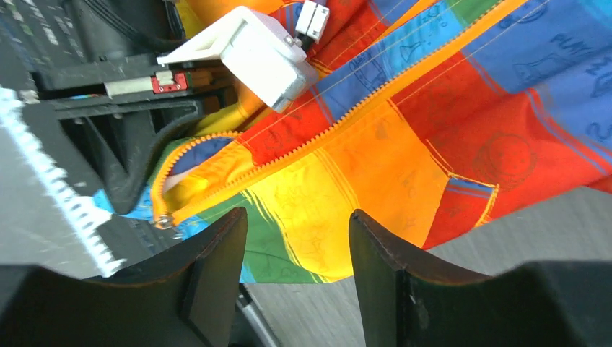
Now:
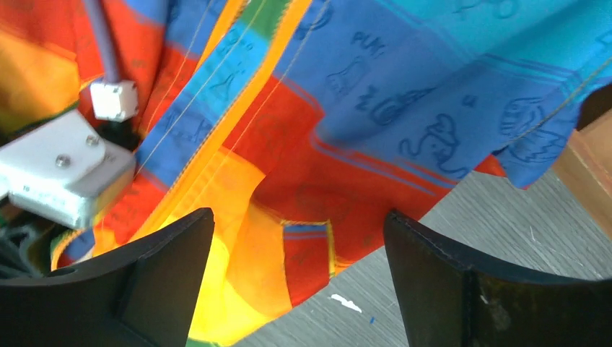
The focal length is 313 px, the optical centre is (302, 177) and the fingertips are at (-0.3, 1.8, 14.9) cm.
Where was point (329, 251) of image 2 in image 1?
[484, 211]
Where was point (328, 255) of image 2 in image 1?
[481, 214]
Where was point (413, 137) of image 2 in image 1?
[603, 124]
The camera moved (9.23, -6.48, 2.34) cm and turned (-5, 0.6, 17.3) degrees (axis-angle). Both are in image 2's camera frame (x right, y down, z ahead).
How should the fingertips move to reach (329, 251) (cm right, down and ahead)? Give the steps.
In image 1: (484, 211)
Lens distortion: small
Corrected for the turn = (484, 211) rotated by (5, -0.6, -17.3) degrees = (478, 129)
Disparity in x = 478 - 329 = 149 px
Pixels from centre = 478 - 302 = 176 px
Depth = (focal length * move right - pixels from centre * move ahead) / disparity = (313 * 9.23 - 176 * 2.34) / 149 = (2888.99 - 411.84) / 149 = 2477.15 / 149 = 16.6 cm
Right of the camera = (x - centre x) * depth / focal length = (329 - 302) * 16.6 / 313 = 1.4 cm
Down from the camera = (y - centre y) * depth / focal length = (251 - 177) * 16.6 / 313 = 3.9 cm
Offset = (right, down, depth) - fingertips = (1.4, 3.9, 16.6) - (-0.3, 1.8, 14.9) = (1.7, 2.1, 1.7) cm
If I closed now, would that point be between the fingertips? no
